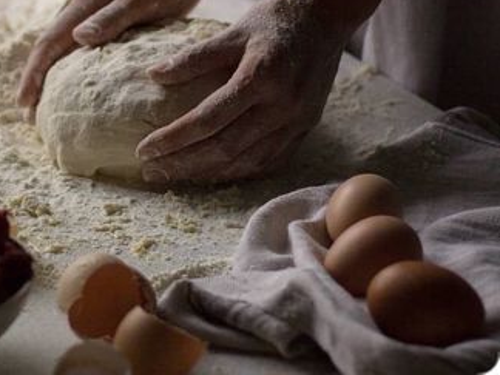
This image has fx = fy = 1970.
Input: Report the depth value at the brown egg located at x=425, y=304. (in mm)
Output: Approximately 956 millimeters
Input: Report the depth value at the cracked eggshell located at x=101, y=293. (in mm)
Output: Approximately 982 millimeters
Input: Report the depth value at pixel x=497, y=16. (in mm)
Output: Approximately 1266 millimeters
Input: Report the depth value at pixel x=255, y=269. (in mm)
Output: Approximately 1049 millimeters
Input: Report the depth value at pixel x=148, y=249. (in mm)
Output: Approximately 1102 millimeters
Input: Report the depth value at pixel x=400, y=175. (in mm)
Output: Approximately 1176 millimeters
